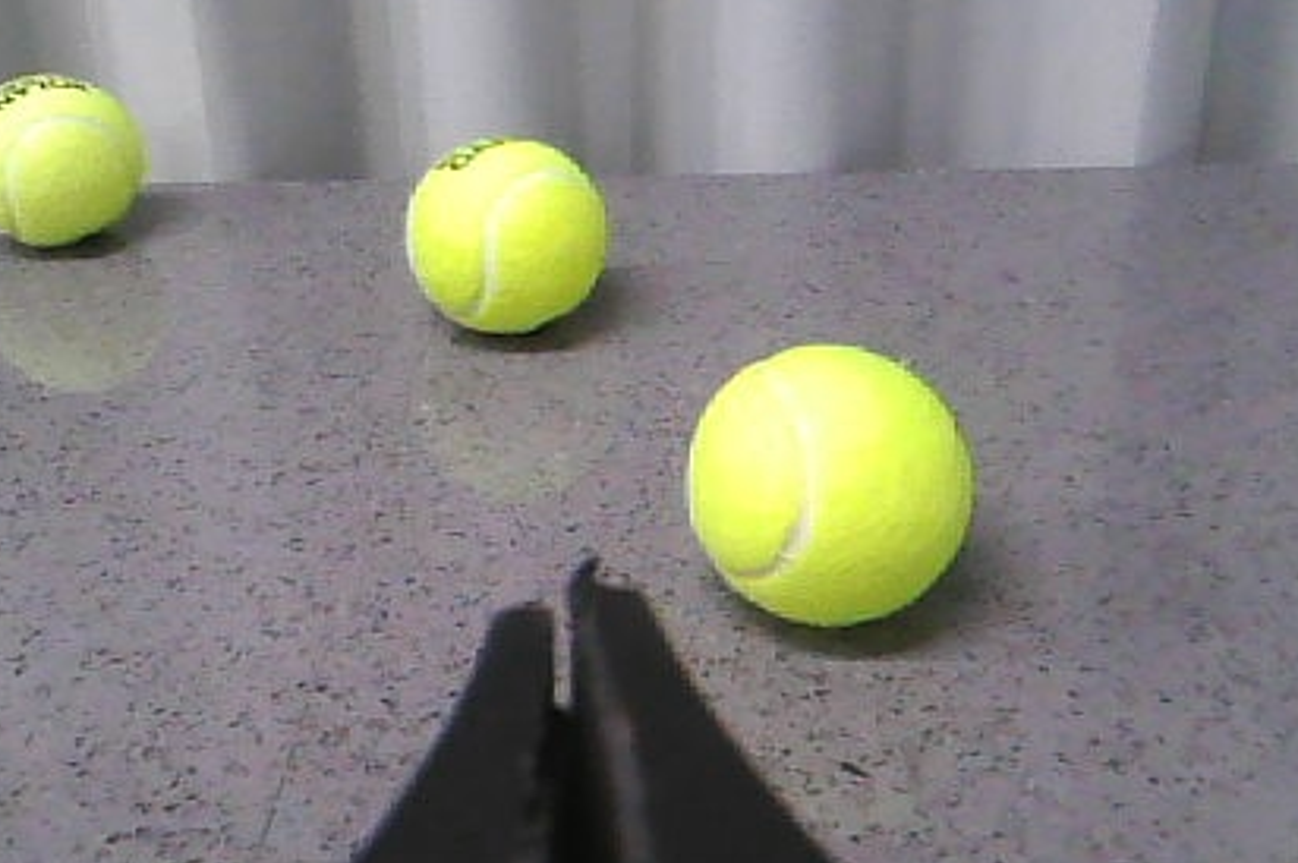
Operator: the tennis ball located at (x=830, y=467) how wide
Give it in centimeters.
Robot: roughly 6.5 centimeters
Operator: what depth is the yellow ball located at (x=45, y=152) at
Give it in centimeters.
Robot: roughly 58.7 centimeters
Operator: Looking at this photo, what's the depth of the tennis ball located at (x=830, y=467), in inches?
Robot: roughly 13.8 inches
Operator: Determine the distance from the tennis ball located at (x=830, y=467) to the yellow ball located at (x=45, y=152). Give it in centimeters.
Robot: roughly 35.8 centimeters
